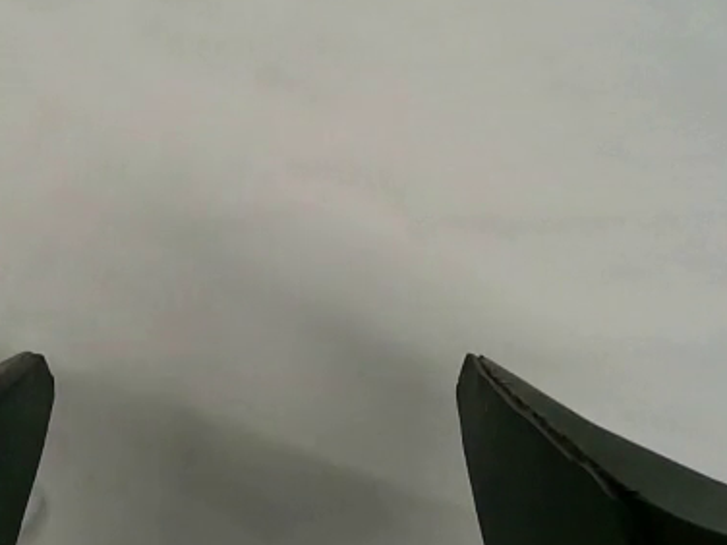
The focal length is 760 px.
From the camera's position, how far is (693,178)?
0.735 ft

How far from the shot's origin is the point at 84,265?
221 millimetres

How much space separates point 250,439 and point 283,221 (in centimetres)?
6.9

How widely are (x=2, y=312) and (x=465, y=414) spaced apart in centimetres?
15.0

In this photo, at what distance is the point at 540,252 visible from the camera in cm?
22.5

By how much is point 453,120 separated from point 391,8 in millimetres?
35

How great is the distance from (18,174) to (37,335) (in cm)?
4.9

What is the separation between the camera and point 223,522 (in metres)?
0.24

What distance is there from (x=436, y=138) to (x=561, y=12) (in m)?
0.05

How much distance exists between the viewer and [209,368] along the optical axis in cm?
22.8

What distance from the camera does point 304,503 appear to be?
0.24 meters

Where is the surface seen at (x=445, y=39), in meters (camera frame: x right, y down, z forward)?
(0.022, -0.064, 0.215)

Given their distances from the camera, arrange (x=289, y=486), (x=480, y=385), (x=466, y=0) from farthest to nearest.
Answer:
(x=289, y=486)
(x=466, y=0)
(x=480, y=385)

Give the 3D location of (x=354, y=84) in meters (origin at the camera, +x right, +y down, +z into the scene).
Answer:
(-0.003, -0.053, 0.215)

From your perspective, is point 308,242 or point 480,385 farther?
point 308,242

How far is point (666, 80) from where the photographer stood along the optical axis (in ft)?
0.72

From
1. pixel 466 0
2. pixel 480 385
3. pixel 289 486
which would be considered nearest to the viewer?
pixel 480 385

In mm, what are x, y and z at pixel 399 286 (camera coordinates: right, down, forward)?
(10, 4, 225)

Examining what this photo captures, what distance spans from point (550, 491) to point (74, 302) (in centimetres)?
16.6

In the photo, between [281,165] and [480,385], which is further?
[281,165]

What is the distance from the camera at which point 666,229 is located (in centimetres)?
22.6

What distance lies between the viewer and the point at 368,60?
21.5cm
